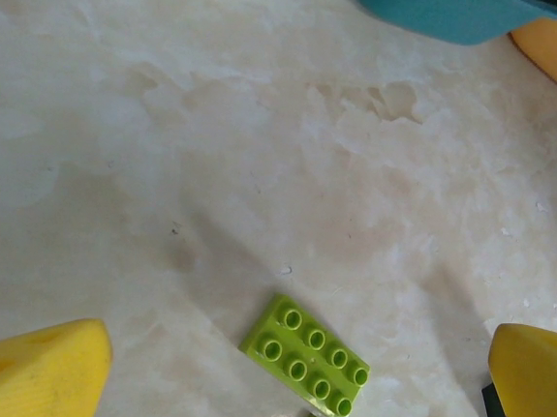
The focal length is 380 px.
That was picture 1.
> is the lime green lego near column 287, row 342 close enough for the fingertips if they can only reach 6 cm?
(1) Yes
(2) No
2
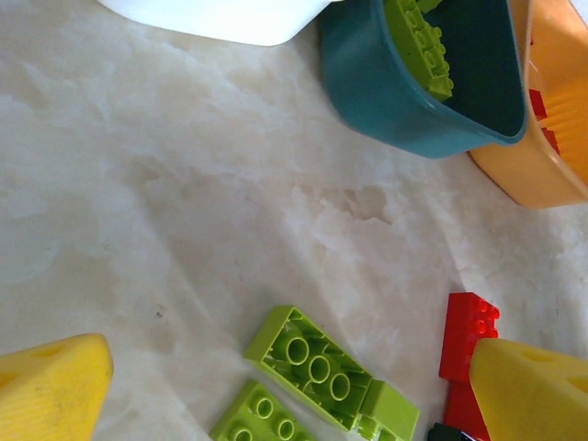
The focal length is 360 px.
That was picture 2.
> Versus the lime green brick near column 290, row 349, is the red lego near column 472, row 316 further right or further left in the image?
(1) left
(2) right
2
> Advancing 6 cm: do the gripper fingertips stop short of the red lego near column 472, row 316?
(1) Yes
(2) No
1
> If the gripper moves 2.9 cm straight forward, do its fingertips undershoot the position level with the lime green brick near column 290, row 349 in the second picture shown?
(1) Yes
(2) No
1
